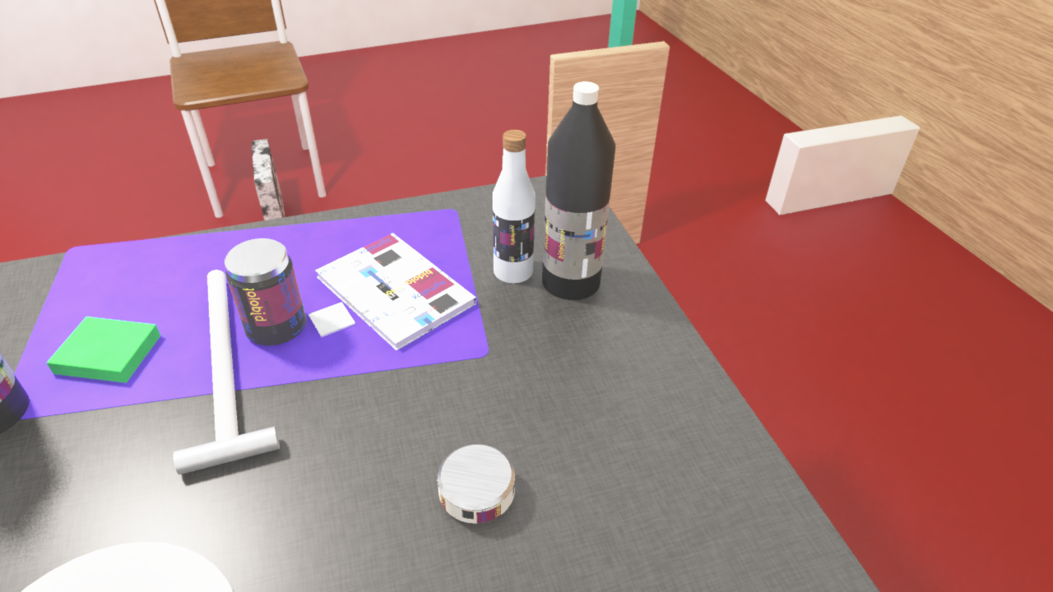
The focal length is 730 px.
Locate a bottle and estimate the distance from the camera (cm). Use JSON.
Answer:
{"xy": [577, 198], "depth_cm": 94.4}

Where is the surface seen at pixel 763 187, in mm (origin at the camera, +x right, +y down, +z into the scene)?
(947, -433, 2911)

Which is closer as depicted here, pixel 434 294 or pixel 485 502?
pixel 485 502

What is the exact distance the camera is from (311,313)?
1024 millimetres

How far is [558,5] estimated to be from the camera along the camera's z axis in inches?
162.11

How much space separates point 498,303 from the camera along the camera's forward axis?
3.456 ft

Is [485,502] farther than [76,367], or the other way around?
[76,367]

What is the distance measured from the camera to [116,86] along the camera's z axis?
11.367ft

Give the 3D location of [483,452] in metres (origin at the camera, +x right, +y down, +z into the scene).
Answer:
(-0.048, 0.176, 0.816)

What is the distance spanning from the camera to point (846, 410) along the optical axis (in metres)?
2.06

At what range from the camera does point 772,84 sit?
339.0cm

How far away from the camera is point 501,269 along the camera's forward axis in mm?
1078

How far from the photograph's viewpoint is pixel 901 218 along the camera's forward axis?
109.08 inches

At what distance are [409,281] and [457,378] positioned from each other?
19.4 centimetres

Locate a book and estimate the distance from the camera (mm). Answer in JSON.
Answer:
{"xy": [396, 290], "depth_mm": 1048}

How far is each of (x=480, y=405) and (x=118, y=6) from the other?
3331mm

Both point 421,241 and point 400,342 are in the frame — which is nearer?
point 400,342

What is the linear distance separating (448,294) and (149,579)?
0.50 m

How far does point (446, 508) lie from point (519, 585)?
0.12 meters
